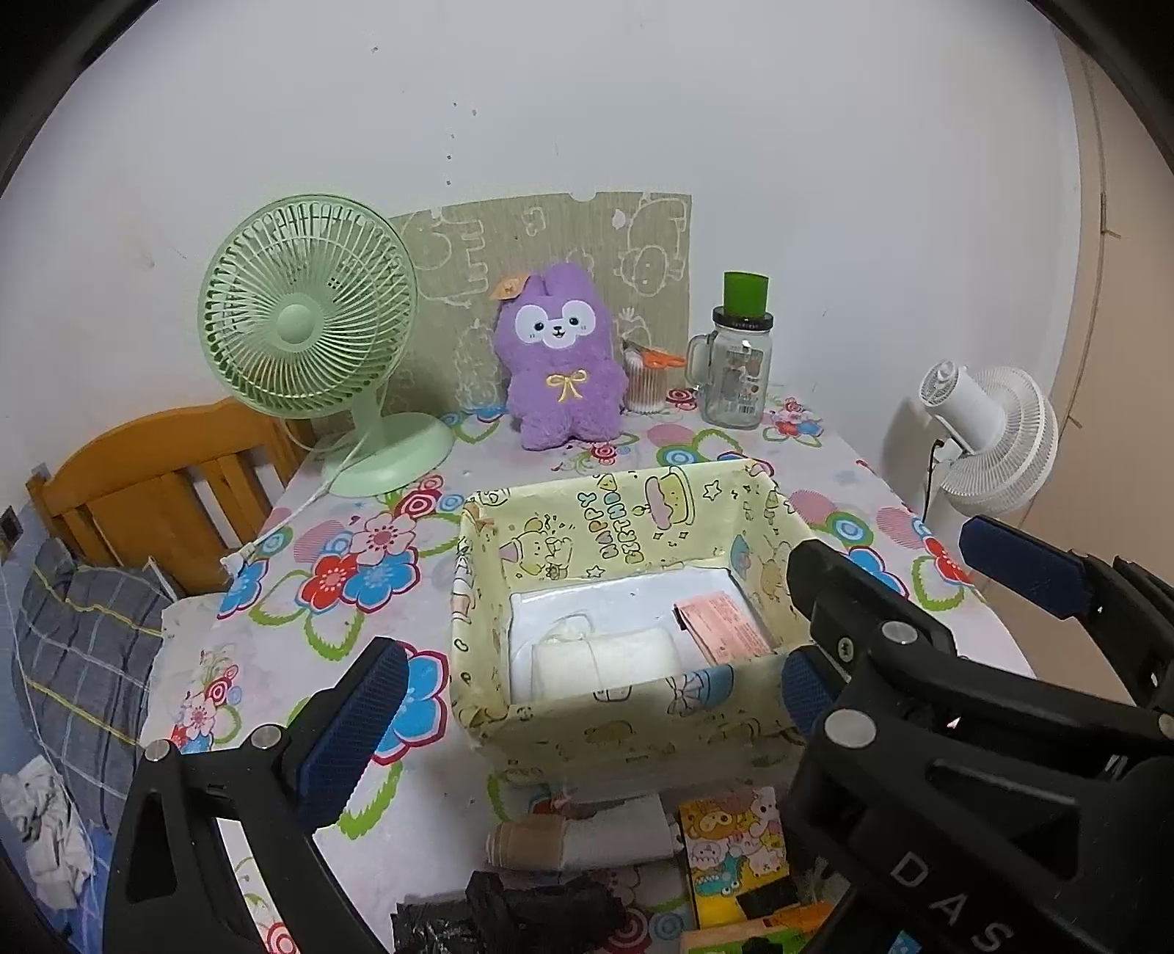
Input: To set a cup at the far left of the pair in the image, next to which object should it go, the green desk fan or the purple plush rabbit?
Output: the green desk fan
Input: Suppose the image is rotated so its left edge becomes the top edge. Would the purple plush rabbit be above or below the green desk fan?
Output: below
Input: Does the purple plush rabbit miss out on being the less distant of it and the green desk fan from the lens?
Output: yes
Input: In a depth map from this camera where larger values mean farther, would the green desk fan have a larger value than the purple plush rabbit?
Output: no
